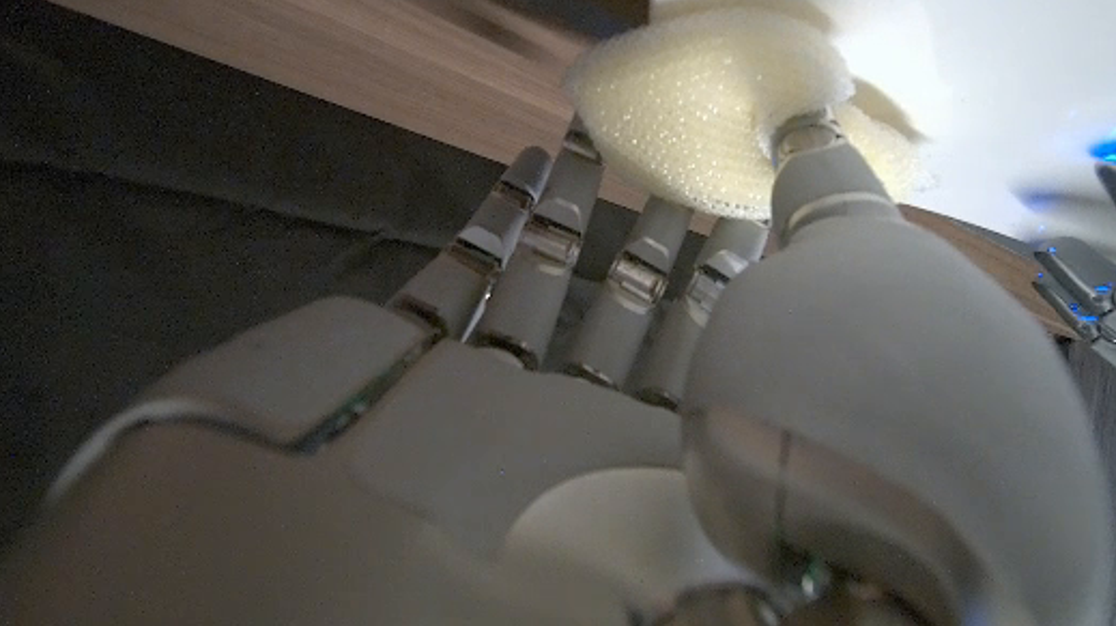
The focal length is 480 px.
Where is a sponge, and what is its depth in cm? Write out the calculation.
Position in the image: (687, 89)
Endpoints: (723, 8), (756, 219)
Size in pixels = sqrt((756 - 723)**2 + (219 - 8)**2) = 214 px
True size ~ 5.2 cm
Distance = focal length * true size / size in pixels = 480 * 5.2 / 214 = 11.7 cm
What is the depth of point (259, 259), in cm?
36.3
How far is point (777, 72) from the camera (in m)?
0.107
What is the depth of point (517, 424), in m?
0.067
